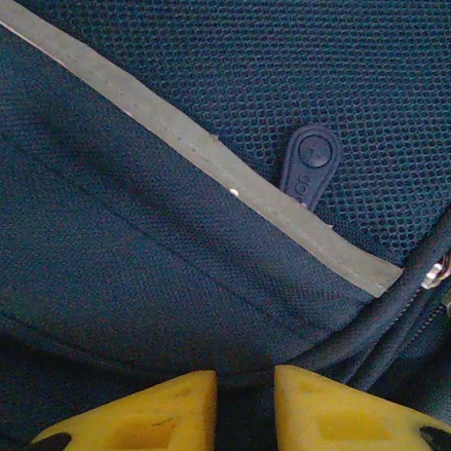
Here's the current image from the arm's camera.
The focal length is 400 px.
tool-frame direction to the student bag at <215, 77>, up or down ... up
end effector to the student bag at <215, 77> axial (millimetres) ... 28
